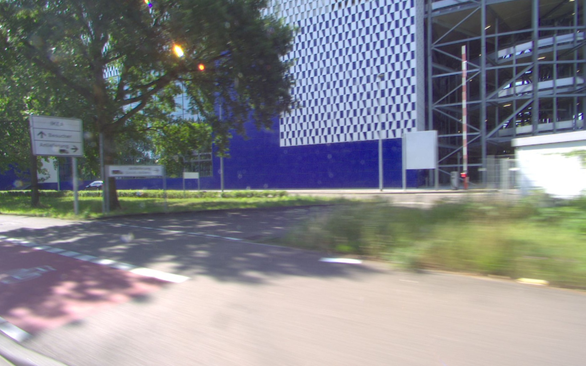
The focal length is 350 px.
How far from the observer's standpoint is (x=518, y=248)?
180 inches

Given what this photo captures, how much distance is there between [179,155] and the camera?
21689 millimetres

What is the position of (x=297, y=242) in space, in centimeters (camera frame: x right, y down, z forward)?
(9, 114, 693)

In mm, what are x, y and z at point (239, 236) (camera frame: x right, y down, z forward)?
(-1259, 1214, 8130)

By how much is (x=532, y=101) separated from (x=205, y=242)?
3555cm

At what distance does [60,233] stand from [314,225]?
24.2 feet

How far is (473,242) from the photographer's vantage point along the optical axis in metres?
4.72

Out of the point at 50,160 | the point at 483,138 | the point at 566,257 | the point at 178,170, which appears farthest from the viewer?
the point at 483,138

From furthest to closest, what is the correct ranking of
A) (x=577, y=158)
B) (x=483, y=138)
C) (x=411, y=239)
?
(x=483, y=138) > (x=577, y=158) > (x=411, y=239)

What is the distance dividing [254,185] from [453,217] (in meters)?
34.6

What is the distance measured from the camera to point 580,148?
32.2 feet

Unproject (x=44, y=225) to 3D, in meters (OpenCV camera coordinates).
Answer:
(-8.03, 1.34, 11.35)

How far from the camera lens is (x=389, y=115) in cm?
3291

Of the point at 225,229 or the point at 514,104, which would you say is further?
the point at 514,104

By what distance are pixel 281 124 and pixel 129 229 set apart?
30486mm

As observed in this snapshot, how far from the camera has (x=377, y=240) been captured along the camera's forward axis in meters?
5.57

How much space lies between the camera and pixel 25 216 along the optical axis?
1442 centimetres

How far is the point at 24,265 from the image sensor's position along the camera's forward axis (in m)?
6.34

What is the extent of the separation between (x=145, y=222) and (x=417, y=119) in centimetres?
2720

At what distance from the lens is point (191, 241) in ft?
25.3

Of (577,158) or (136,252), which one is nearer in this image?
(136,252)

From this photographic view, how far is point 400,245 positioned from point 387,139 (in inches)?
1148

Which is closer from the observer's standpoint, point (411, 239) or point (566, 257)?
point (566, 257)
